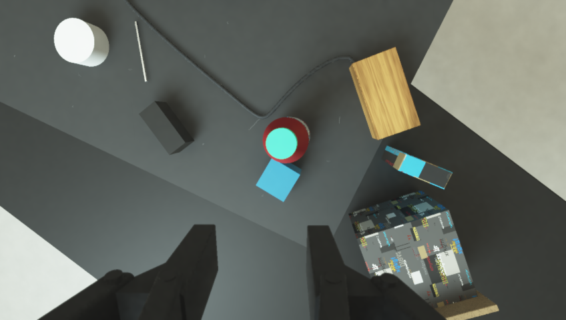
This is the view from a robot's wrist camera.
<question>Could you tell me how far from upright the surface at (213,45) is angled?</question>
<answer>90 deg</answer>
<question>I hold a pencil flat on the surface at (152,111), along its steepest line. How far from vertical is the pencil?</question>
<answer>90 deg</answer>
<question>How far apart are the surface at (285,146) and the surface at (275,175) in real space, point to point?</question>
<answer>11.2 centimetres</answer>
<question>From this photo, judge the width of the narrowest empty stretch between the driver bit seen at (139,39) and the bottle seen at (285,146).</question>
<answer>19.5 centimetres</answer>
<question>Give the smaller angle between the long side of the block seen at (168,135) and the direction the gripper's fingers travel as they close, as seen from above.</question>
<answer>54 deg</answer>
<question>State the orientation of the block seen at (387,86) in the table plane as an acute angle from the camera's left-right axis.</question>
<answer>70 deg</answer>
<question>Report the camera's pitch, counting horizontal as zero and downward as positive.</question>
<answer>80 deg</answer>
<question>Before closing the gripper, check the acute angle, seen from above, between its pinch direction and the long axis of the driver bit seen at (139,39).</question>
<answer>83 deg</answer>
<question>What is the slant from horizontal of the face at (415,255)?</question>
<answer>0 deg</answer>
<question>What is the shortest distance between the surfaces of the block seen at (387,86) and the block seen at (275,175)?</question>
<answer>10.7 centimetres</answer>
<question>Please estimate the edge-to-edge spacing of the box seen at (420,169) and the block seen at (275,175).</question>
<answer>11.0 centimetres</answer>
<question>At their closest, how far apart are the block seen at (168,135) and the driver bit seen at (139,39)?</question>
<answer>3.9 centimetres</answer>
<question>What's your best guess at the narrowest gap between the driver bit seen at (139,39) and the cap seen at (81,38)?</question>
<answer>4.5 centimetres</answer>
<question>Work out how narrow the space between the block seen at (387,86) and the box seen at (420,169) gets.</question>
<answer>1.7 centimetres</answer>
